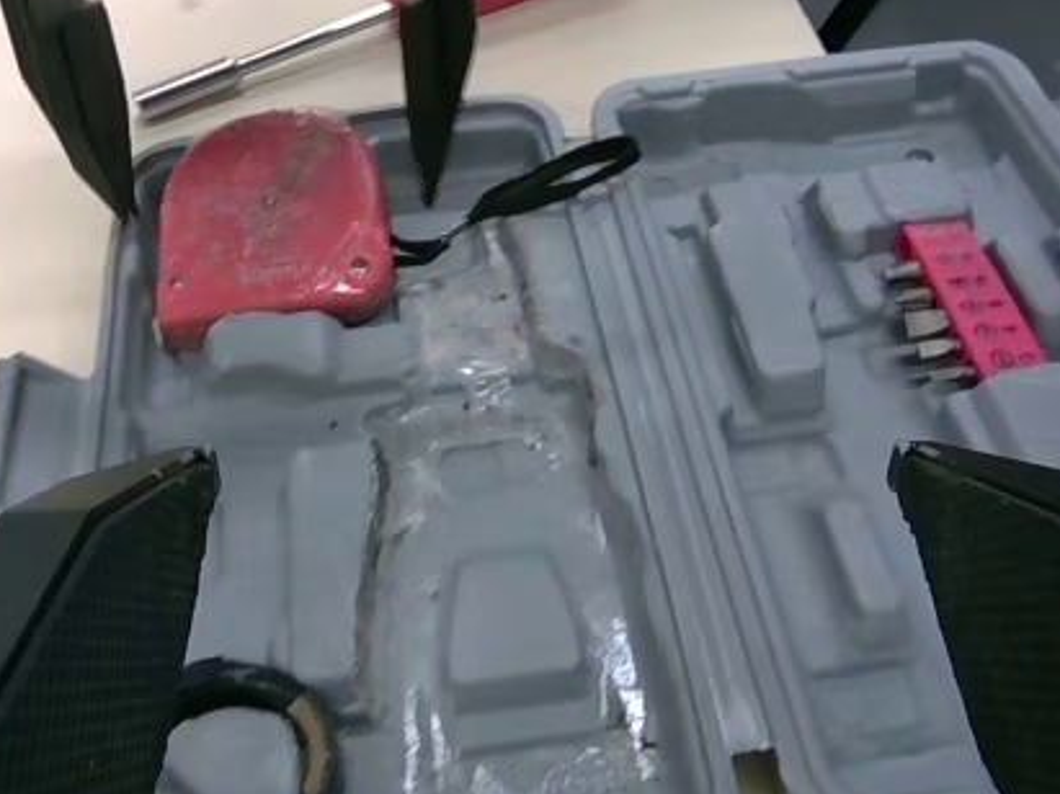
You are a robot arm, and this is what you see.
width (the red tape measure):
59 millimeters
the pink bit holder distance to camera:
232 millimeters
